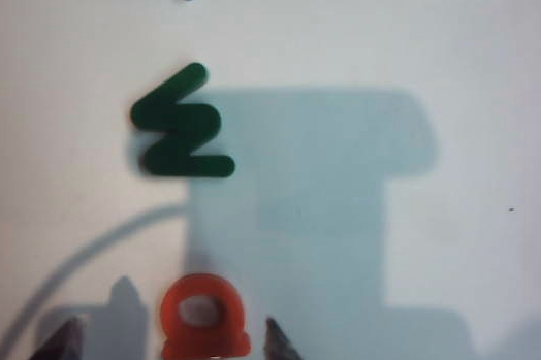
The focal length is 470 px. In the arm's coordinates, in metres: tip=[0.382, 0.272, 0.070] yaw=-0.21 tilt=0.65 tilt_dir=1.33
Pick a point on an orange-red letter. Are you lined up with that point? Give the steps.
Orange-red letter: at (203, 316)
Going straight down, the gripper lands at: (182, 295)
Error right in the image ≈ 0.006 m
Error up in the image ≈ -0.005 m
Image right, in the arm's axes = (cos(yaw), sin(yaw)) = (cos(-0.21), sin(-0.21)) = (0.978, -0.208)
Image up, in the arm's axes = (-sin(yaw), cos(yaw)) = (0.208, 0.978)
Move = error right × image right + error up × image up = 0.006 × (0.978, -0.208) + (-0.005) × (0.208, 0.978) = (0.005, -0.006) m
Goal = tip + move = (0.382, 0.272) + (0.005, -0.006) = (0.387, 0.266) m
Length of the move = √(0.005² + (-0.006)²) = 0.008 m
Lined up (within 0.02 m)? 0.008 < 0.02, so yes
